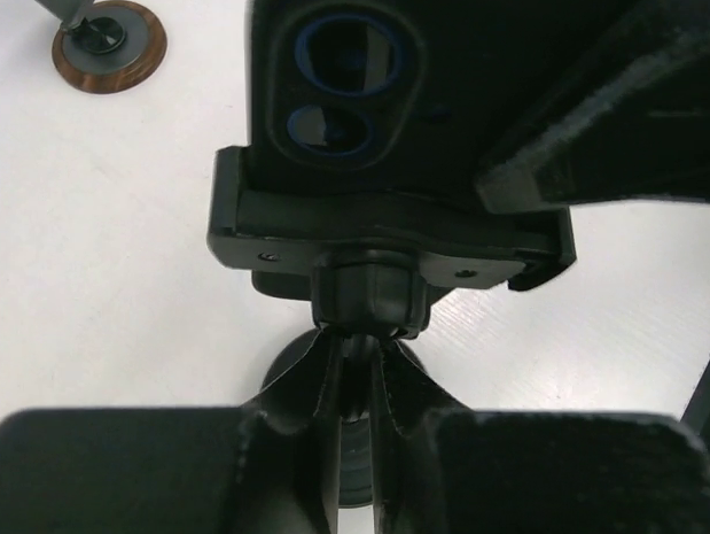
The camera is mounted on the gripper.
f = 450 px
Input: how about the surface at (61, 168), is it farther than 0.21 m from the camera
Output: yep
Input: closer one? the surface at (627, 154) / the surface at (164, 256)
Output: It's the surface at (627, 154).
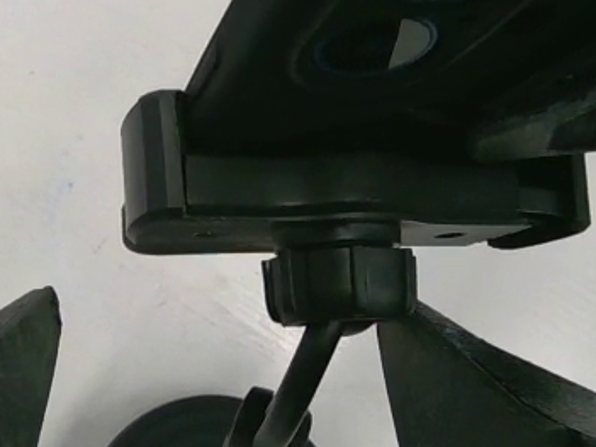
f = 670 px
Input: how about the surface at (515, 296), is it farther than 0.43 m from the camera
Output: nope
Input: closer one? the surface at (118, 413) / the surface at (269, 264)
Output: It's the surface at (269, 264).
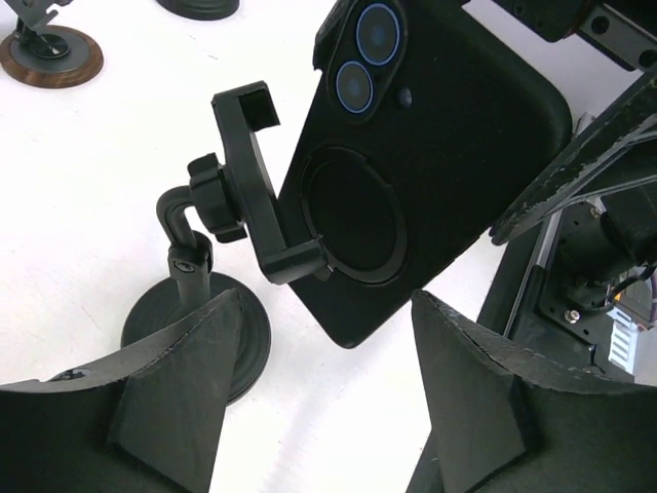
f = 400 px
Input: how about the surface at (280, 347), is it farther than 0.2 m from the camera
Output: yep
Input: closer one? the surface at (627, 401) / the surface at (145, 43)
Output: It's the surface at (627, 401).
